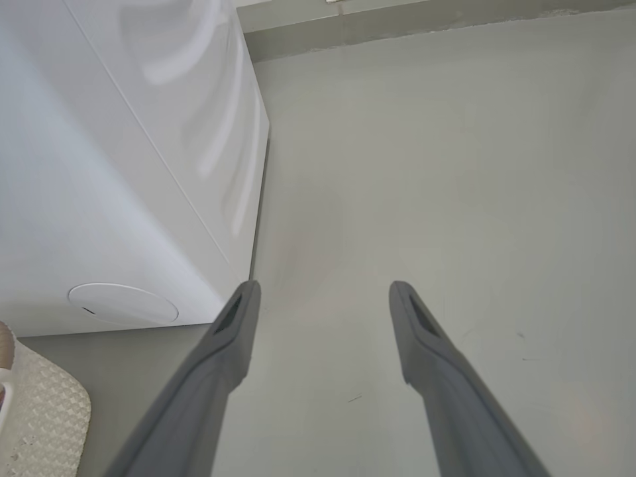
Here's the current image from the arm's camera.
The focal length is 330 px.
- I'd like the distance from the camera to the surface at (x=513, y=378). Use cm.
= 29.9
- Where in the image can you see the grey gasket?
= Not in view.
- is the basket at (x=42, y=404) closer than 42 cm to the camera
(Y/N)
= Y.
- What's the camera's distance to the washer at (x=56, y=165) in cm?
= 18.7
